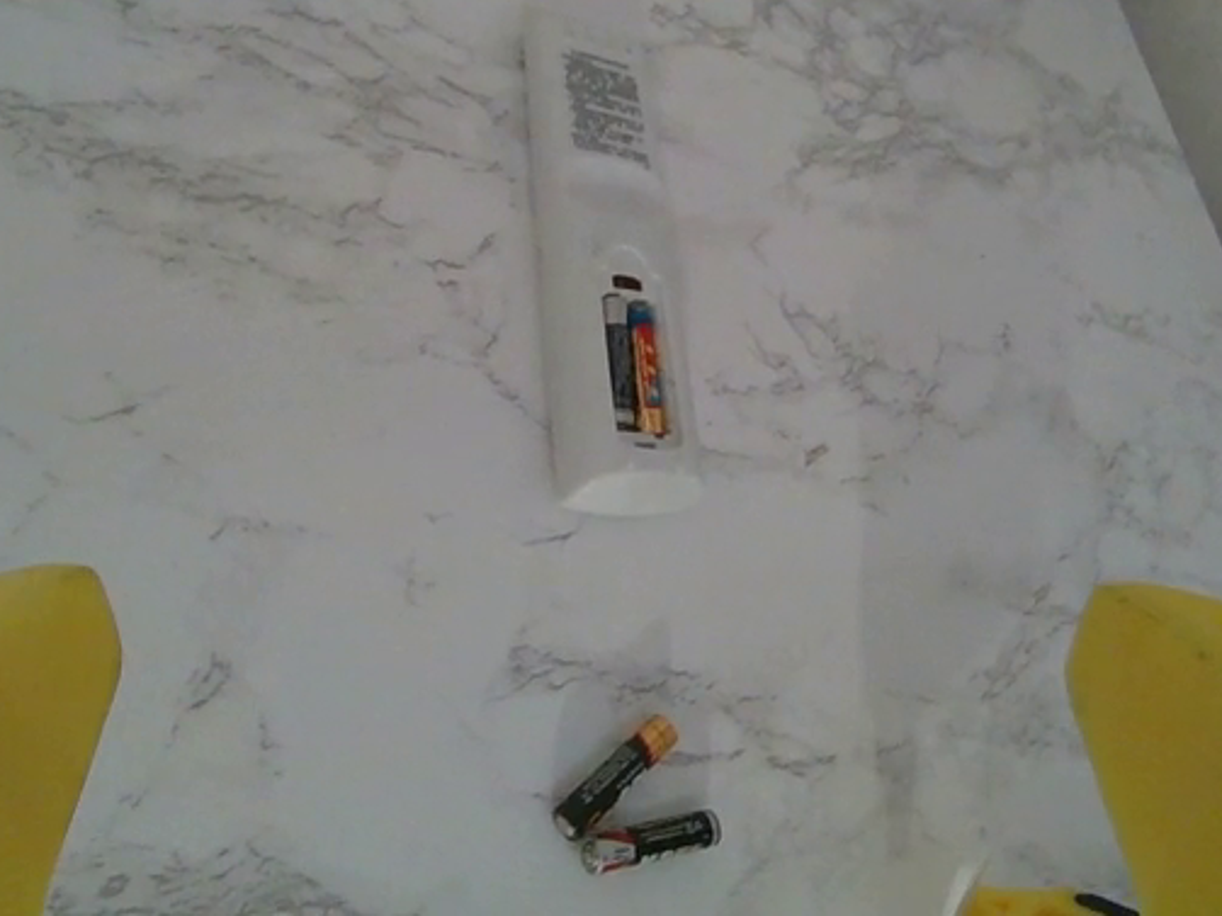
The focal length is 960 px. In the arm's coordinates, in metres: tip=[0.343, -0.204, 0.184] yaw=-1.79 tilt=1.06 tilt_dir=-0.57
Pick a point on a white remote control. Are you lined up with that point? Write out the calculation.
White remote control: pixel (606, 297)
Going straight down, the gripper lands at: (222, 709)
Gap right in the image: about 0.094 m
Gap up in the image: about 0.129 m
Image right, in the arm's axes = (cos(yaw), sin(yaw)) = (cos(-1.79), sin(-1.79)) = (-0.217, -0.976)
Image up, in the arm's axes = (-sin(yaw), cos(yaw)) = (0.976, -0.217)
Move = gap right * image right + gap up * image up = 0.094 * (-0.217, -0.976) + 0.129 * (0.976, -0.217) = (0.106, -0.120) m
Goal = tip + move = (0.343, -0.204) + (0.106, -0.120) = (0.449, -0.324) m
Length of the move = sqrt(0.106^2 + (-0.120)^2) = 0.160 m
Lined up (within 0.02 m)? 0.160 >= 0.02, so no
